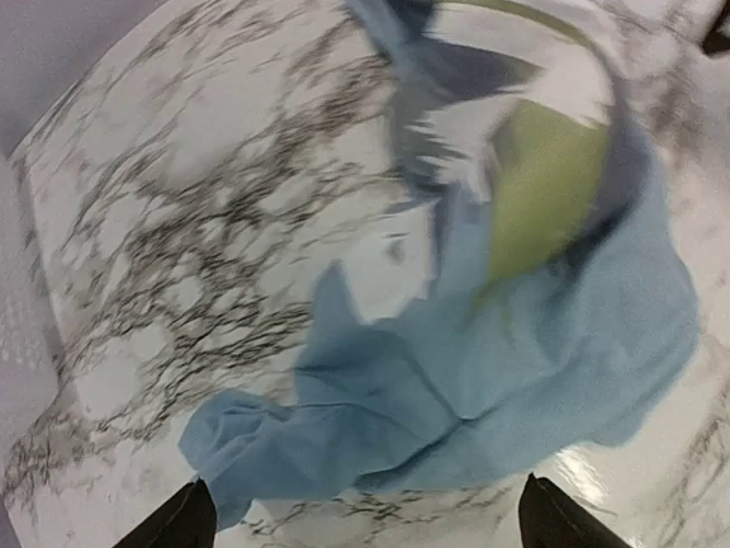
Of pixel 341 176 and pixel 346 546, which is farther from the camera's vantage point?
pixel 341 176

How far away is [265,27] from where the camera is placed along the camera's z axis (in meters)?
0.317

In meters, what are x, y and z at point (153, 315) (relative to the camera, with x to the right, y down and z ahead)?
(-0.141, 0.027, 0.262)

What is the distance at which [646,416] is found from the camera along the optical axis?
0.590 feet

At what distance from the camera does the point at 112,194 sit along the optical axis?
0.304 meters

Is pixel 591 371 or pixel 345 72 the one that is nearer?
pixel 591 371

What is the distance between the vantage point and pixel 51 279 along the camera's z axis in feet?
0.980

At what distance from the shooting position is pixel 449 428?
7.32 inches

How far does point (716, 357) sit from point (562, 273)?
117mm

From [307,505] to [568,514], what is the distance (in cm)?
17.3

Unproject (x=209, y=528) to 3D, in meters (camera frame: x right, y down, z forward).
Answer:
(-0.039, 0.063, 0.088)

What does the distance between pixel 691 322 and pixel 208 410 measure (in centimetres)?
27.4

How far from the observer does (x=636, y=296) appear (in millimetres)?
173

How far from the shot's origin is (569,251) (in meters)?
0.170

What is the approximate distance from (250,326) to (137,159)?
7.23 inches

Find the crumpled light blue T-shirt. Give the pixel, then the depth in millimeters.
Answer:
(545,341), 176 millimeters

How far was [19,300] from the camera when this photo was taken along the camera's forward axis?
25.7 cm

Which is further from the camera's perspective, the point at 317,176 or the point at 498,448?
the point at 317,176
